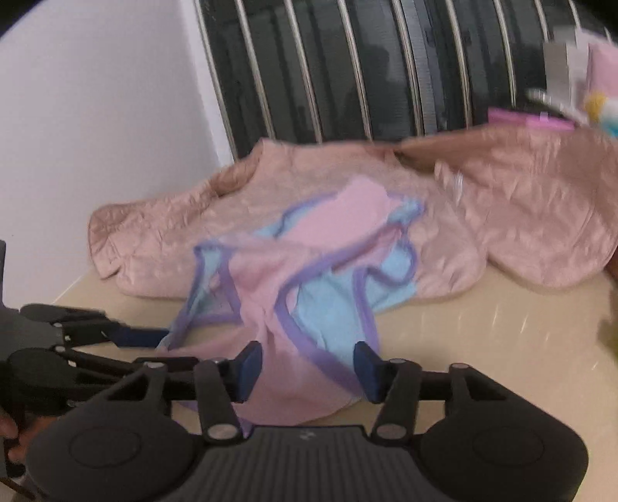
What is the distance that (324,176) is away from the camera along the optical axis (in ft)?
1.903

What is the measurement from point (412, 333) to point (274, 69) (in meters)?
0.776

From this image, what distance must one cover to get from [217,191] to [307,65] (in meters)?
0.400

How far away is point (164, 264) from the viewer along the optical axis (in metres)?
0.380

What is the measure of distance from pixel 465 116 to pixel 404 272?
579mm

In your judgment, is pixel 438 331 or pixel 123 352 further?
pixel 123 352

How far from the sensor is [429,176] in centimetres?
47.4

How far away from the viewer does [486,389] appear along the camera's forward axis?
7.2 cm

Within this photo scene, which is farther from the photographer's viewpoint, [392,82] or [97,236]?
[392,82]

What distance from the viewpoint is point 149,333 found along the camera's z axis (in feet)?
0.683

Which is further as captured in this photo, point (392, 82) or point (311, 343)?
point (392, 82)

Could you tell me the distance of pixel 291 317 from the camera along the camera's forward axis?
214 mm

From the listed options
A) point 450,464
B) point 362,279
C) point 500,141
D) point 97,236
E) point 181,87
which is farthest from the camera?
point 181,87

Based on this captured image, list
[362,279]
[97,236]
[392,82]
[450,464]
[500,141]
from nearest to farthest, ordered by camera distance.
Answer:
[450,464]
[362,279]
[500,141]
[97,236]
[392,82]

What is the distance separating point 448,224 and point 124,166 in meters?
0.702

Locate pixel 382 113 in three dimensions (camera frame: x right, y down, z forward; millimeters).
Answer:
(190, -429, 635)

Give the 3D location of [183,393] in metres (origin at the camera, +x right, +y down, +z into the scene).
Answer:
(-0.040, 0.036, 0.080)

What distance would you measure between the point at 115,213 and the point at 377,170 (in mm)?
597

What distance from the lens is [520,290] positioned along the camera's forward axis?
21.2 cm

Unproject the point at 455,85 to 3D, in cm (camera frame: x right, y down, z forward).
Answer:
(37.1, -49.5, 53.7)

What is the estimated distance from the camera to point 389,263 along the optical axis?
26.5 centimetres

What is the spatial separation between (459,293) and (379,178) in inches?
13.47

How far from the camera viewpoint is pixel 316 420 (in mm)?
164
